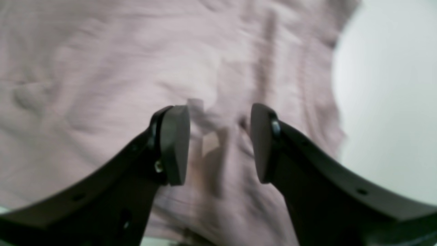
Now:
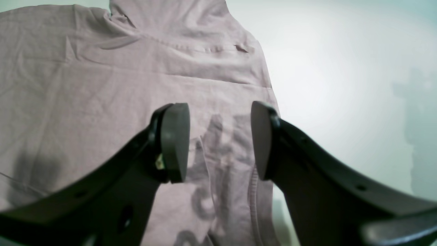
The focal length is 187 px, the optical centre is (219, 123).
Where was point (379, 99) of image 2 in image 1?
[421, 112]
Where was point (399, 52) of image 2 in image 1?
out of view
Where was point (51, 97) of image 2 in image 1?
out of view
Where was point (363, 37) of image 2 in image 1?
[392, 11]
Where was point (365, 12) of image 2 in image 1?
out of view
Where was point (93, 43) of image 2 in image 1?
out of view
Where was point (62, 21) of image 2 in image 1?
out of view
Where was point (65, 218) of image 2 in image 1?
on the gripper
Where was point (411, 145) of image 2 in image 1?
out of view
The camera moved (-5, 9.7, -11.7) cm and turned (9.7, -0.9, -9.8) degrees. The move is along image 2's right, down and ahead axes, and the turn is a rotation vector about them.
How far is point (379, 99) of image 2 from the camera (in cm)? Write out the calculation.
Match in image 1: (421, 112)
Lens distortion: small
Corrected for the turn = (421, 112) rotated by (-9.7, 0.9, 9.8) degrees = (428, 180)
Disparity in y = 180 - 99 = 81 px
Pixels from centre = 180 - 123 = 57 px
Depth = (focal length * move down - pixels from centre * move ahead) / disparity = (187 * 9.7 - 57 * (-11.7)) / 81 = (1813.9 - (-666.9)) / 81 = 2480.8 / 81 = 30.6 cm
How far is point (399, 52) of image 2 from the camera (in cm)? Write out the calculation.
Match in image 1: out of view, so can't triangulate
Depth: about 32.4 cm
